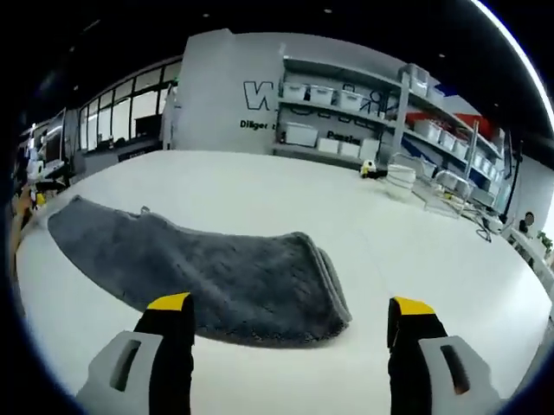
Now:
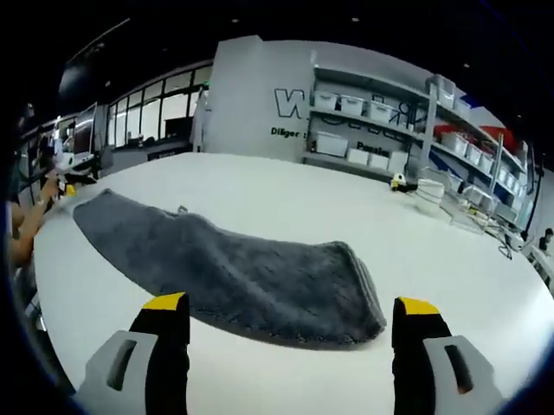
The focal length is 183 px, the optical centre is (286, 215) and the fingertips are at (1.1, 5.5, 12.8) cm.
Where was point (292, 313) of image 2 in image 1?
[247, 311]
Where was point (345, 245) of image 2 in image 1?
[305, 235]
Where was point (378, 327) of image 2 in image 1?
[341, 323]
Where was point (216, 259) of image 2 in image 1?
[173, 259]
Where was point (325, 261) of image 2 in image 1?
[284, 254]
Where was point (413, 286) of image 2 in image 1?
[383, 275]
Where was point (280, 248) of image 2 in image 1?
[238, 243]
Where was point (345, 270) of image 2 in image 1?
[306, 262]
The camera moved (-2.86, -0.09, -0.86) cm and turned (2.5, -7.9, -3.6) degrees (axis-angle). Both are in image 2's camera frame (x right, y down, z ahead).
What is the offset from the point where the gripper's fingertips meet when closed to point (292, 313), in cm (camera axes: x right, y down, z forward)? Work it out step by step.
In image 1: (247, 311)
Lens distortion: too large to triangulate
Depth ~ 17.0 cm
Right of the camera ~ 0.6 cm
Down from the camera ~ 10.1 cm
Offset = (right, down, depth) - fingertips = (0.6, 10.1, 17.0) - (1.1, 5.5, 12.8) = (-0.5, 4.6, 4.2) cm
Between the fingers? no
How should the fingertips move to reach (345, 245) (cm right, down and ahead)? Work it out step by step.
In image 1: (305, 235)
Lens distortion: too large to triangulate
Depth ~ 26.9 cm
Right of the camera ~ 9.1 cm
Down from the camera ~ 4.6 cm
Offset = (right, down, depth) - fingertips = (9.1, 4.6, 26.9) - (1.1, 5.5, 12.8) = (8.0, -0.9, 14.1) cm
Between the fingers? no
